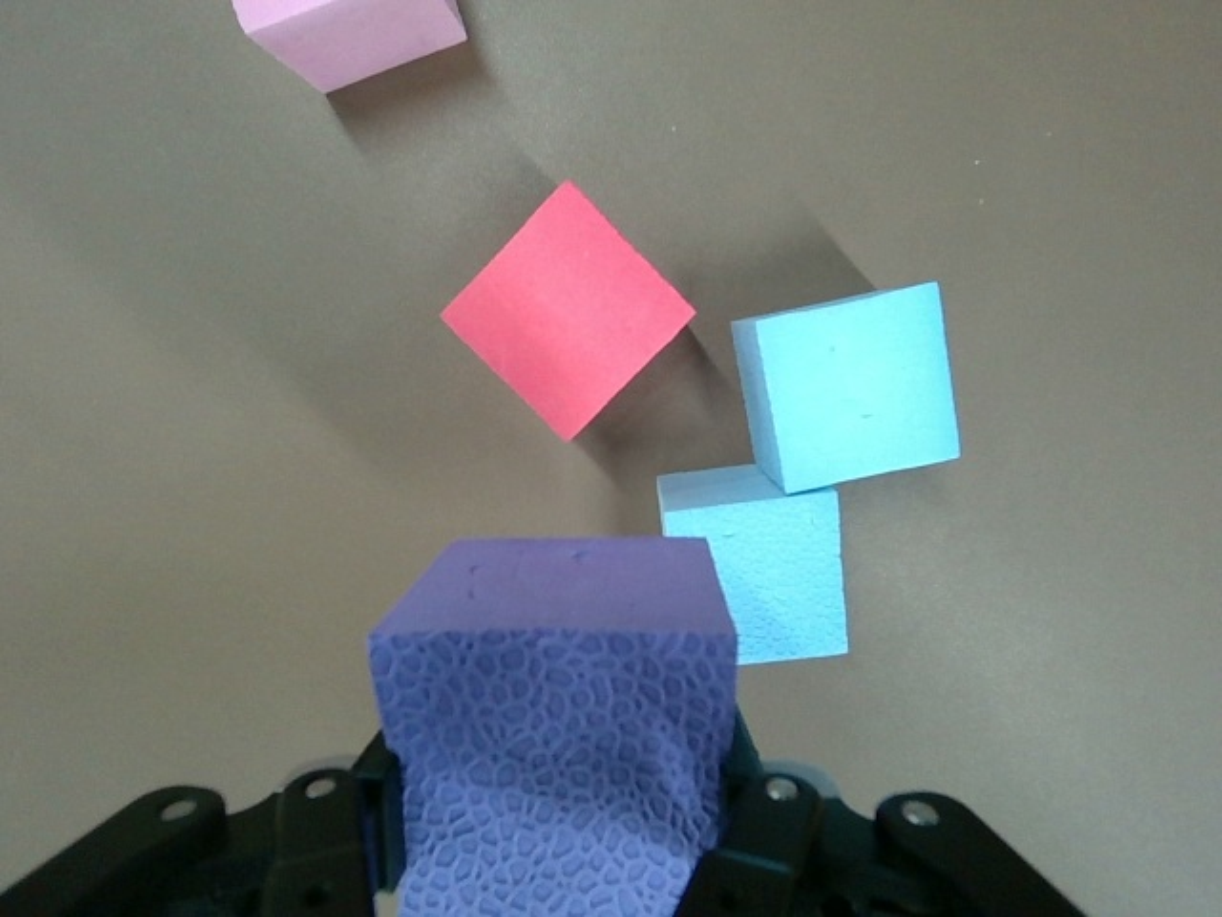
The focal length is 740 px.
> Quick check: width of the pink block seen at (566, 314)? Answer in a sentence.
The estimated width of the pink block seen at (566, 314) is 60 mm.
> The light blue block seen at (846, 381) or the purple block seen at (554, 673): which one is nearer the camera? Answer in a sentence.
Of the light blue block seen at (846, 381) and the purple block seen at (554, 673), the lower depth value goes to the purple block.
